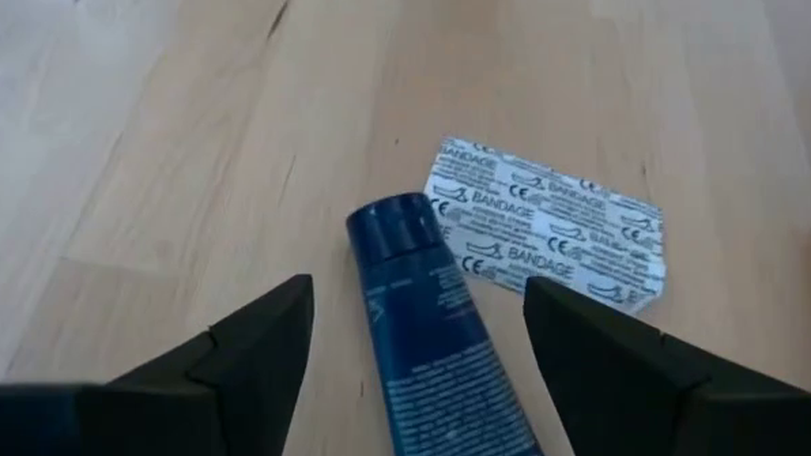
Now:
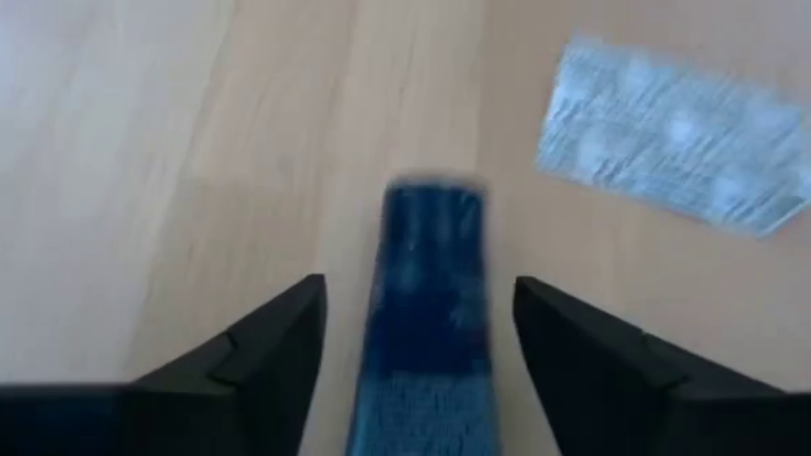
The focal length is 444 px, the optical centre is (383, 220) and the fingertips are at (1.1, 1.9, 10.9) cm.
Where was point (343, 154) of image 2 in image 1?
[222, 239]
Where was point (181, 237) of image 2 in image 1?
[51, 320]
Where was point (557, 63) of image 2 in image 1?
[436, 152]
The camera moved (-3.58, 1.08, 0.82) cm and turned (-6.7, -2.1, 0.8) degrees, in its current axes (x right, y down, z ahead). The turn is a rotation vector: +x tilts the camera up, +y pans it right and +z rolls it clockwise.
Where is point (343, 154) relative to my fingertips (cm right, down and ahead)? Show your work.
Match in image 1: (222, 239)
Lens distortion: small
With the camera's turn undone = (222, 239) rotated by (6.7, 2.1, -0.8) degrees = (240, 189)
Parallax in x = 240 - 343 = -103 px
Pixels from centre = 240 - 383 = -143 px
Depth = (focal length * move right - pixels from centre * move ahead) / parallax = (444 * (-3.58) - (-143) * 0.82) / (-103) = (-1589.52 - (-117.26)) / (-103) = -1472.26 / (-103) = 14.3 cm
Right of the camera = (x - centre x) * depth / focal length = (343 - 383) * 14.3 / 444 = -1.3 cm
Down from the camera = (y - centre y) * depth / focal length = (154 - 220) * 14.3 / 444 = -2.1 cm
Offset = (right, down, depth) - fingertips = (-1.3, -2.1, 14.3) - (1.1, 1.9, 10.9) = (-2.4, -4.0, 3.4) cm
If I closed now, would that point be between the fingertips? no
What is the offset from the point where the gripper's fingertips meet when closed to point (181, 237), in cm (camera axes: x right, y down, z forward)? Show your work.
Match in image 1: (51, 320)
Lens distortion: small
With the camera's turn undone = (51, 320) rotated by (6.7, 2.1, -0.8) degrees = (83, 269)
Parallax in x = 83 - 181 = -98 px
Pixels from centre = 83 - 383 = -300 px
Depth = (focal length * move right - pixels from centre * move ahead) / parallax = (444 * (-3.58) - (-300) * 0.82) / (-98) = (-1589.52 - (-246)) / (-98) = -1343.52 / (-98) = 13.7 cm
Right of the camera = (x - centre x) * depth / focal length = (181 - 383) * 13.7 / 444 = -6.2 cm
Down from the camera = (y - centre y) * depth / focal length = (237 - 220) * 13.7 / 444 = 0.5 cm
Offset = (right, down, depth) - fingertips = (-6.2, 0.5, 13.7) - (1.1, 1.9, 10.9) = (-7.3, -1.4, 2.8) cm
If I closed now, would that point be between the fingertips? no
